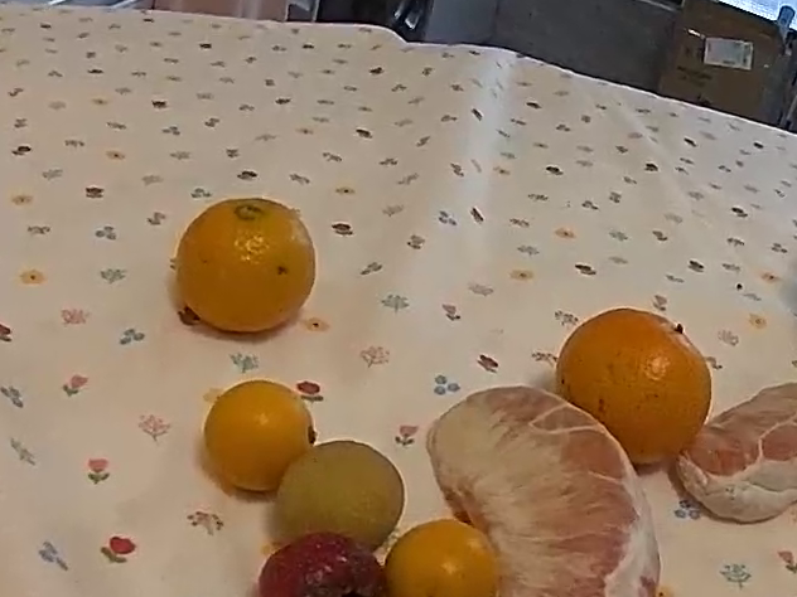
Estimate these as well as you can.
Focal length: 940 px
Q1. Is the orange fruit @ (629, 369) narrower than a width of 30 mm?
A1. no

Q2. Say right or left: which way should the orange fruit @ (629, 369) move to be centred horizontally in this photo?
A2. left

